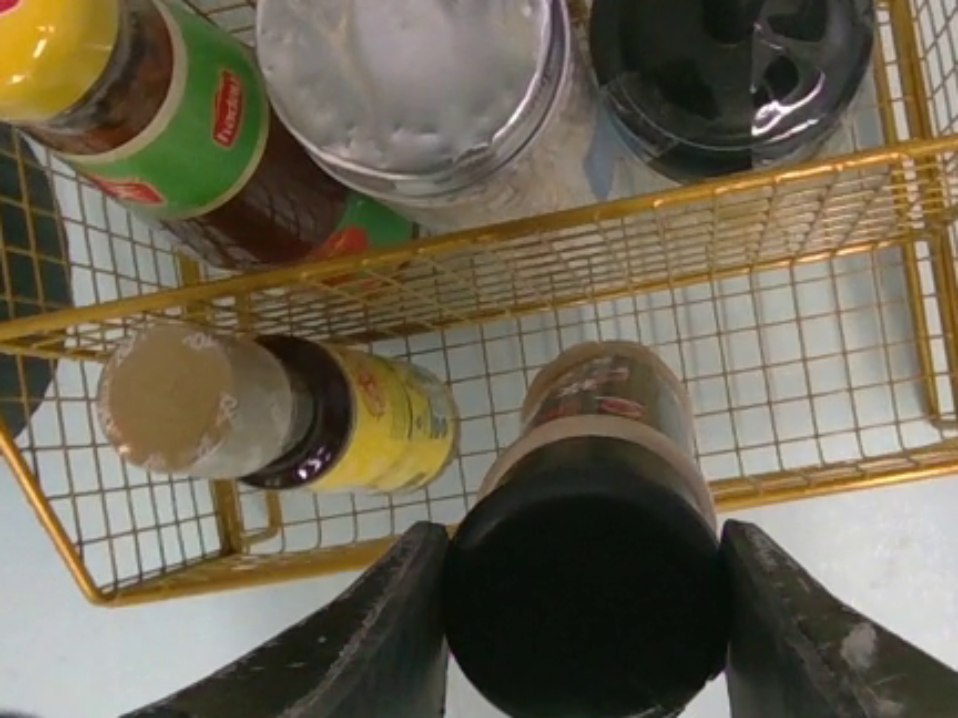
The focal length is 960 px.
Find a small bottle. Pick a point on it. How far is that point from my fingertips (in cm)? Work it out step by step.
Where the fingertips would meet: at (588, 543), depth ≈ 14.9 cm
Small bottle: at (21, 32), depth ≈ 13.8 cm
Ahead = object depth - fingertip depth = 13.8 - 14.9 = -1.1 cm
Right of the fingertips ≈ -8.3 cm
Down from the fingertips ≈ -7.6 cm
Total distance = sqrt(ahead^2 + right^2 + down^2) = sqrt((-1.1)^2 + (-8.3)^2 + (-7.6)^2) = 11.3 cm
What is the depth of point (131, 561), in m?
0.380
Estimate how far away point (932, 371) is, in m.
0.347
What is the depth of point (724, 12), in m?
0.186
